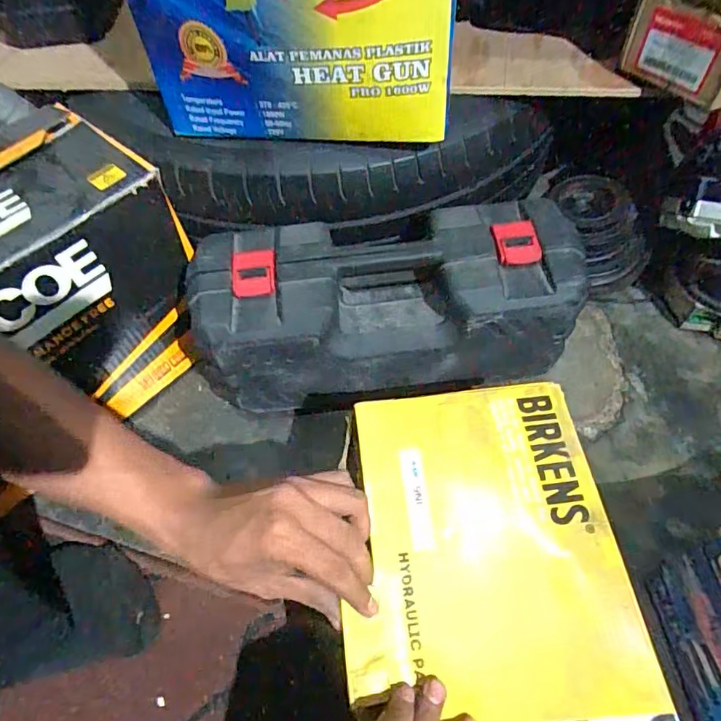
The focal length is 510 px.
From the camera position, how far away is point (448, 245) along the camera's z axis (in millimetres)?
451

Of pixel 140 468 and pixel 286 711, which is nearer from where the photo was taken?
pixel 140 468

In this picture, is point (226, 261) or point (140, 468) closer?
point (140, 468)

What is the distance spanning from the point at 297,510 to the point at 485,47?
1.676 ft

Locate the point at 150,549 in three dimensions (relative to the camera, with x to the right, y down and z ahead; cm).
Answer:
(-19.8, 17.8, 49.0)

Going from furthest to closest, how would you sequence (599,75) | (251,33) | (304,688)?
(599,75)
(304,688)
(251,33)

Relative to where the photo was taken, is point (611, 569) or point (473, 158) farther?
point (473, 158)

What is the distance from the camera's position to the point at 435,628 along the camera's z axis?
0.346 m

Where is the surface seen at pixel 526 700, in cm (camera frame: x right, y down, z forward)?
(10.5, 21.3, 32.2)

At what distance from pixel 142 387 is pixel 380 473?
30.9 centimetres

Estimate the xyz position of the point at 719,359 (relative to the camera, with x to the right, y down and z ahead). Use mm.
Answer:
(392, -1, 552)

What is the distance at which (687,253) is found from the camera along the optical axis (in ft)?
1.676

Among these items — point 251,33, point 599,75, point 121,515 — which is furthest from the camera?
point 599,75

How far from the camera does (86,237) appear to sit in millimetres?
410

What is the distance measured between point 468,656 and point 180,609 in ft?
0.831

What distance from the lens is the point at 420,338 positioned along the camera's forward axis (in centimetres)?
46.3

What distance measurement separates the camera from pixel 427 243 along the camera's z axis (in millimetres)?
456

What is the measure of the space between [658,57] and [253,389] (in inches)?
18.66

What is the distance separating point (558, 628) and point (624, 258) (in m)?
0.377

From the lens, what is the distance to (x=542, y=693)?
32.3 cm

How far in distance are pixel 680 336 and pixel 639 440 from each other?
0.476ft

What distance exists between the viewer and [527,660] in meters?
0.333

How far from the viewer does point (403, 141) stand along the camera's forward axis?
0.458 metres
